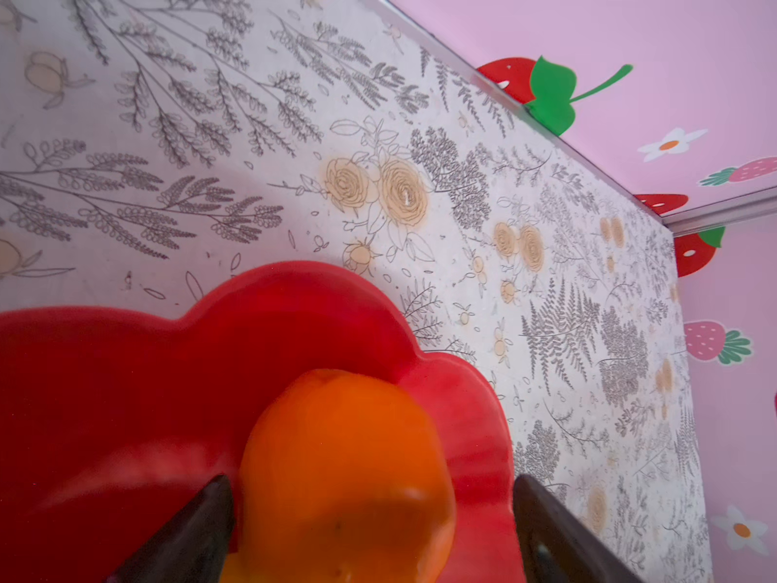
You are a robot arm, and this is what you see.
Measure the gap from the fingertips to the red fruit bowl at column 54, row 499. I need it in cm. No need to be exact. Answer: ~9 centimetres
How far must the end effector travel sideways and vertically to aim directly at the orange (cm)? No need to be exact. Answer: 1 centimetre left / 1 centimetre up
